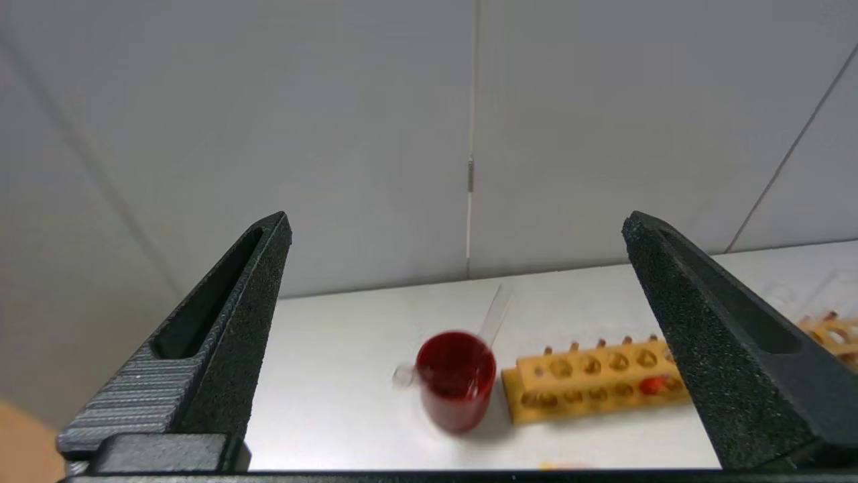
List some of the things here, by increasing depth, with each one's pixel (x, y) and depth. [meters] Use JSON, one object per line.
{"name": "red cup", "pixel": [456, 371], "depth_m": 0.509}
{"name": "clear plastic stick", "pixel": [495, 316], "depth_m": 0.594}

